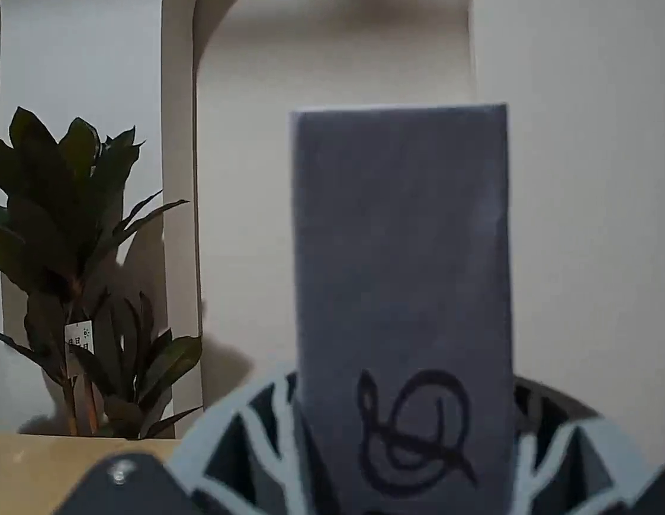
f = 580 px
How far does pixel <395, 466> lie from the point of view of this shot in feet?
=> 0.3 ft
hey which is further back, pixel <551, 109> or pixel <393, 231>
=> pixel <551, 109>
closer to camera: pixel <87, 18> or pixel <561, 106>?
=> pixel <561, 106>
